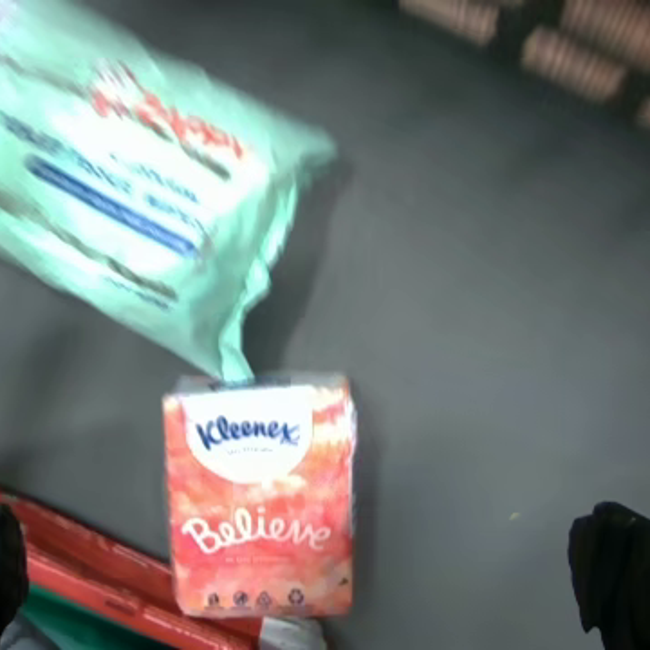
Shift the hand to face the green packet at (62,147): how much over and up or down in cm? left: 6.2 centimeters, up: 4.8 centimeters
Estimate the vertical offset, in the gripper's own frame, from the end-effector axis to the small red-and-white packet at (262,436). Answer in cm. down: 3.1 centimeters
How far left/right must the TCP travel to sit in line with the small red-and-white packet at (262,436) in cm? left: 1.2 centimeters
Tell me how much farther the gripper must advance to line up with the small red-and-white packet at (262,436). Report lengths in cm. 6.7 centimeters
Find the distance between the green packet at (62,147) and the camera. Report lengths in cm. 15.0 centimeters
